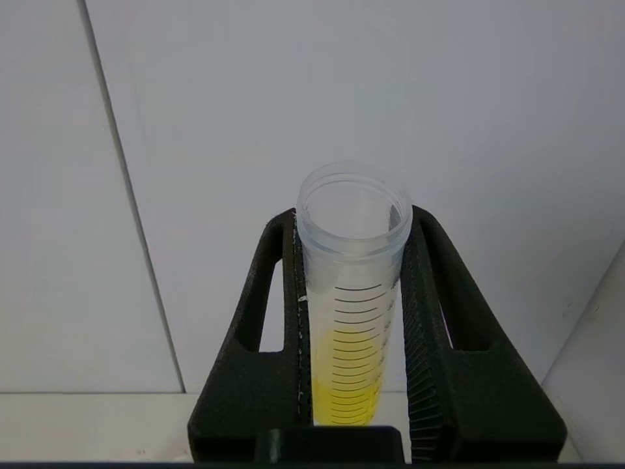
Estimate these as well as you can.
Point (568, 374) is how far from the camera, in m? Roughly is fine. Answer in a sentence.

From the lens, point (568, 374) is about 0.43 m away.

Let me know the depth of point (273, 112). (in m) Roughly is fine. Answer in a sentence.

Along the camera's viewing axis, point (273, 112) is 0.28 m out.

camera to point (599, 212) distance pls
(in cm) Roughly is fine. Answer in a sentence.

The estimated depth of point (599, 212) from the camera is 33 cm.

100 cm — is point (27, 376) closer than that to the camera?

Yes.

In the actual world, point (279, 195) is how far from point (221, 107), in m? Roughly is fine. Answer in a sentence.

The distance from point (279, 195) to point (221, 107) is 0.07 m.

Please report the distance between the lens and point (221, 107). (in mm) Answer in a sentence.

Seen from the camera, point (221, 107) lies at a depth of 276 mm.

